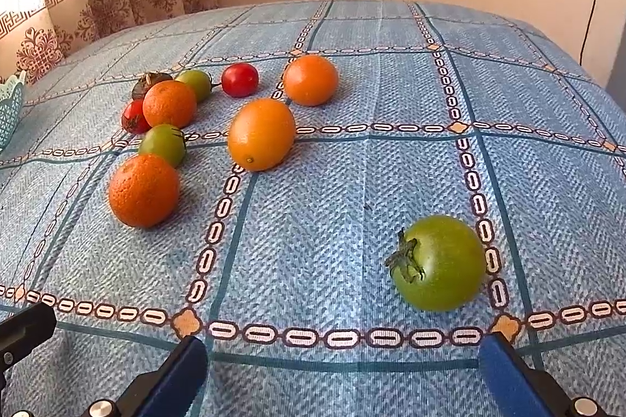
Question: Dragging a cursor across the photo from the left edge to the right edge, which would it pass first, the green fruit @ 164,140 or the green tomato @ 438,263?
Answer: The green fruit.

Question: Considering only the green fruit @ 164,140 and the green tomato @ 438,263, is the green tomato @ 438,263 in the foreground or the background?
Answer: The foreground.

Question: If a gripper meant to grasp the leftmost of the dark wrinkled fruit @ 149,78 or the green tomato @ 438,263 in the image slipped onto the other one, which did it end up grasping?
Answer: The green tomato.

Question: If the green fruit @ 164,140 swapped spots with whatever lies at the centre of the frame, would the centre item head right or left?
Answer: Left.

